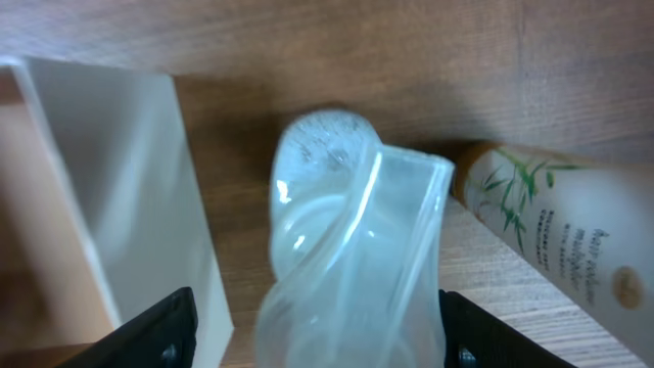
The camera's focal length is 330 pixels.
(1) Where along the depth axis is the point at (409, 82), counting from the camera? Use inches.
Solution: approximately 8.1 inches
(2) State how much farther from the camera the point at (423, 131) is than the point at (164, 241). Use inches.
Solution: approximately 1.5 inches
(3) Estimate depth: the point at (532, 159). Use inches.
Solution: approximately 5.9 inches
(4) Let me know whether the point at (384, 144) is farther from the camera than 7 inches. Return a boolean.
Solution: true
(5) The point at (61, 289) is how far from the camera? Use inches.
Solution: approximately 9.6 inches
